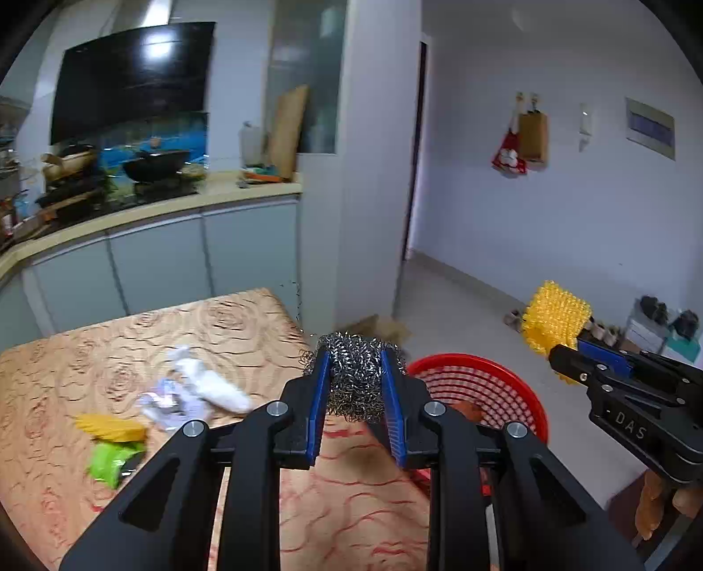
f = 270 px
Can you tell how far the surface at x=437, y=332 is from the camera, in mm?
1515 millimetres
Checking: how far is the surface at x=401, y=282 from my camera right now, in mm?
2062 millimetres
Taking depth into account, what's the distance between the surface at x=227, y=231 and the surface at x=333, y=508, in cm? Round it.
93 centimetres
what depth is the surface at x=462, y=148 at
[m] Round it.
1.79 metres
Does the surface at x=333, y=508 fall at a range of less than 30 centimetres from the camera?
yes
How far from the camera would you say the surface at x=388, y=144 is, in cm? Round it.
84 centimetres
